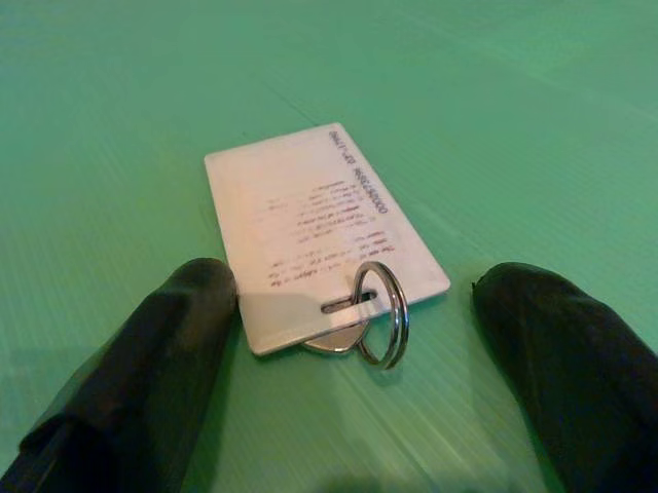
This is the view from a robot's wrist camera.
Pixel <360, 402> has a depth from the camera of 10.0 cm.
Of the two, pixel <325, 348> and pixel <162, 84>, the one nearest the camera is pixel <325, 348>.
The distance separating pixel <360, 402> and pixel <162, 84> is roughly 17.2 cm.
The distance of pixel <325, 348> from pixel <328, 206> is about 4.5 cm.
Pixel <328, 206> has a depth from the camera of 12.6 cm.
